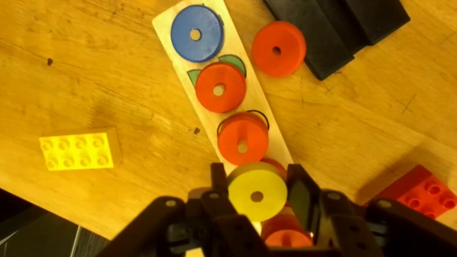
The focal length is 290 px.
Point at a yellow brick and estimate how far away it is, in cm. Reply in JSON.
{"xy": [78, 151], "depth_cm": 24.8}
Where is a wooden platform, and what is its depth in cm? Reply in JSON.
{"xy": [188, 65], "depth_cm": 22.1}
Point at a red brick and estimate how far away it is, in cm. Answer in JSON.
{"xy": [421, 190], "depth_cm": 21.3}
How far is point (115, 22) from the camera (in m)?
0.228
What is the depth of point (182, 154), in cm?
25.6
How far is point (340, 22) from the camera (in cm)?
19.5
